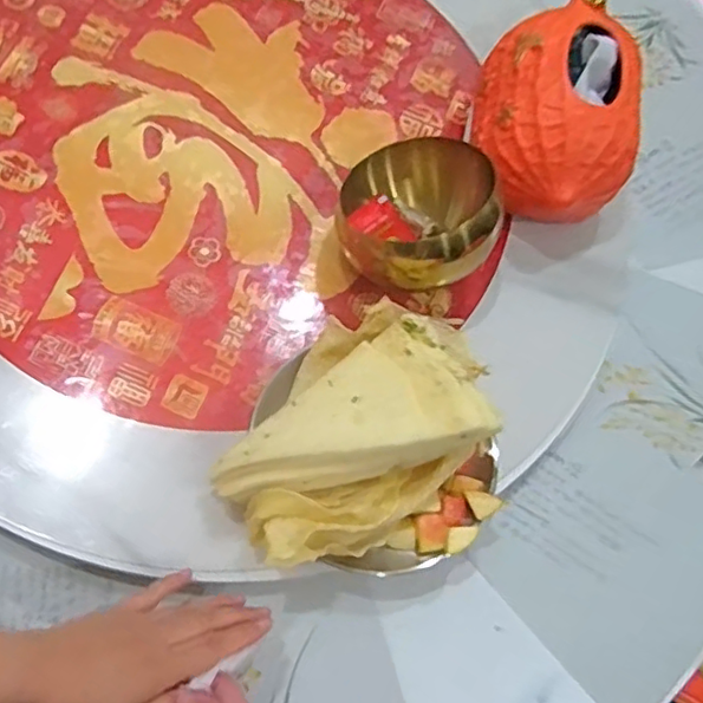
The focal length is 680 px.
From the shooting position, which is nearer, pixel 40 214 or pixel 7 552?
pixel 7 552

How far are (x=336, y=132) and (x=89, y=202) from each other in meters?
0.25

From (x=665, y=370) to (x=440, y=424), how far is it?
1.064ft

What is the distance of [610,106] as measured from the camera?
0.62 m

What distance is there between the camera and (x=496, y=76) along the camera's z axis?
670 millimetres

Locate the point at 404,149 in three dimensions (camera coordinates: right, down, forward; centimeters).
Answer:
(4.0, -16.7, 59.4)

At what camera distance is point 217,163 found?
0.65m

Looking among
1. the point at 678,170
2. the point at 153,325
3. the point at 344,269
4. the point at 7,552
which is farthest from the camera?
the point at 678,170

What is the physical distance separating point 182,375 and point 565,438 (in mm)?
354

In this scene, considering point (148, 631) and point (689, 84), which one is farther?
point (689, 84)

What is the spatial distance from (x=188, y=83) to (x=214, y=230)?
170mm

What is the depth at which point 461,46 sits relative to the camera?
0.77 meters

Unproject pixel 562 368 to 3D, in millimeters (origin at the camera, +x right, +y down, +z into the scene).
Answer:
(187, 17, 652)

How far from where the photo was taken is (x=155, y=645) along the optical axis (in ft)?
1.31

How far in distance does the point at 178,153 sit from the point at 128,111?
0.220 ft

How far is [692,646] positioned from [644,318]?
0.991 feet

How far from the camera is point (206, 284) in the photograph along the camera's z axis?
601 mm

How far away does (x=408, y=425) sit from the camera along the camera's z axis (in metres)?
0.49

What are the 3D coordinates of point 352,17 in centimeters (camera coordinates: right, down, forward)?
(-0.4, -35.2, 75.7)

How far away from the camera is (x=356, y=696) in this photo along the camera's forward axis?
525 mm

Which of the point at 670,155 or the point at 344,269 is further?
the point at 670,155

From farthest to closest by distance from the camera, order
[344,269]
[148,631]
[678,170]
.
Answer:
[678,170]
[344,269]
[148,631]

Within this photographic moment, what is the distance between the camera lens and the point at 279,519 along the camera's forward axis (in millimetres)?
476
